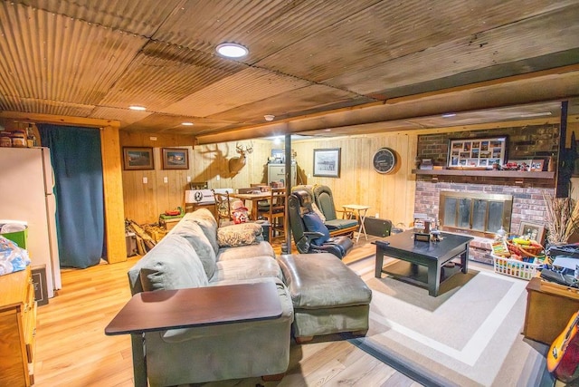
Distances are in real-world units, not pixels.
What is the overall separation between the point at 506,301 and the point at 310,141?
4.95 metres

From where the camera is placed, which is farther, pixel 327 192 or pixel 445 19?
pixel 327 192

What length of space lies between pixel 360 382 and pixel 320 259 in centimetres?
118

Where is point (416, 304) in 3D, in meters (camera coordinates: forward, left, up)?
(2.98, -1.33, -1.15)

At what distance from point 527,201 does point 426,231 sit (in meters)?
1.69

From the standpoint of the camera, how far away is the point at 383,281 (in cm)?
353

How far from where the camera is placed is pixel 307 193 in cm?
414

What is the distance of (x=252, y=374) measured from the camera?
1.87 metres

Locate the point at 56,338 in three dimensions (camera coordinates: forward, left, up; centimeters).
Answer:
(244, 199, -124)

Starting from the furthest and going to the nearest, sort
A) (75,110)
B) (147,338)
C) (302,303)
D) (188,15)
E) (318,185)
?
(318,185) > (75,110) > (302,303) > (147,338) > (188,15)

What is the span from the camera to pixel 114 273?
12.7 ft

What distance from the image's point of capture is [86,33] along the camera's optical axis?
1284mm

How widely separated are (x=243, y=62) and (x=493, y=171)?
417 cm

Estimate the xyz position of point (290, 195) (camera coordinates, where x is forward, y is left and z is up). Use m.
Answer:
(4.05, -0.02, -0.03)

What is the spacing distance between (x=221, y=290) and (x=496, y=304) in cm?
298

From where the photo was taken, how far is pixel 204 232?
10.0ft

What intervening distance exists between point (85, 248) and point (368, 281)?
12.8 feet

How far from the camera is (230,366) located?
1.84 m

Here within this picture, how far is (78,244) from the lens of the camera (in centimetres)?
397

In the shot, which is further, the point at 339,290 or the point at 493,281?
the point at 493,281

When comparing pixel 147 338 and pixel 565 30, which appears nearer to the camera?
pixel 565 30

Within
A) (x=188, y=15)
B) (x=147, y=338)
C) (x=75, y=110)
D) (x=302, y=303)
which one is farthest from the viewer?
(x=75, y=110)

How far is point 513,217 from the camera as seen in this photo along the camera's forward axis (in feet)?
13.9
